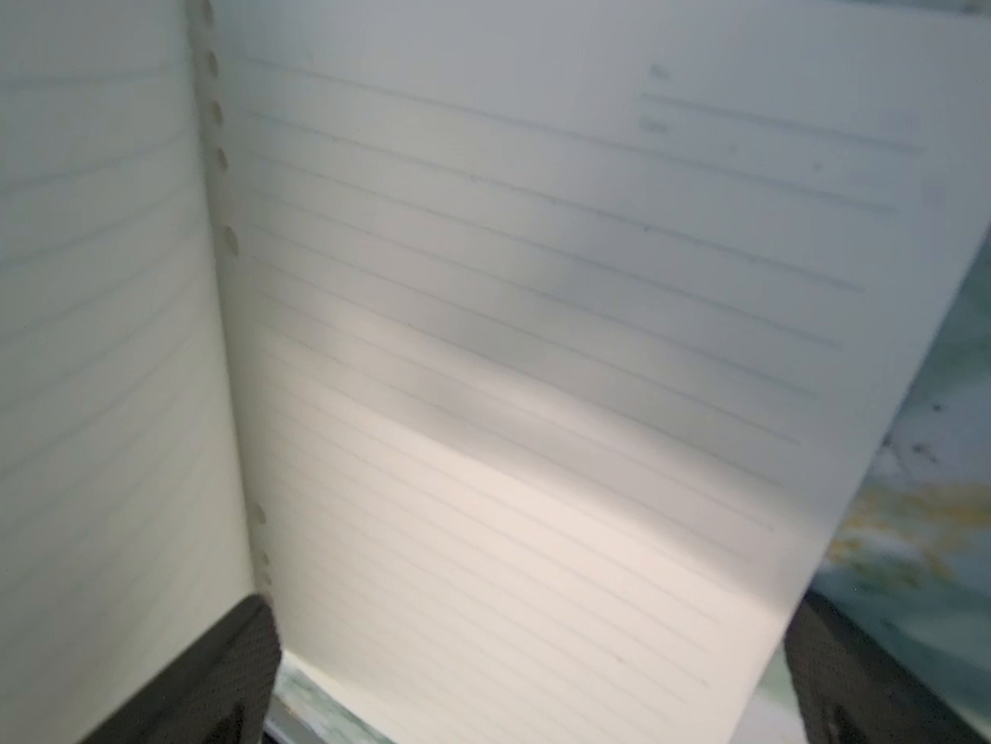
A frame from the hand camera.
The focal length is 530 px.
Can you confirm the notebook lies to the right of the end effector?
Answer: nope
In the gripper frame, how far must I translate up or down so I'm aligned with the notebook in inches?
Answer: 1.7 inches up
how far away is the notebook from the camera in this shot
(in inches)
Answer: 4.4 inches
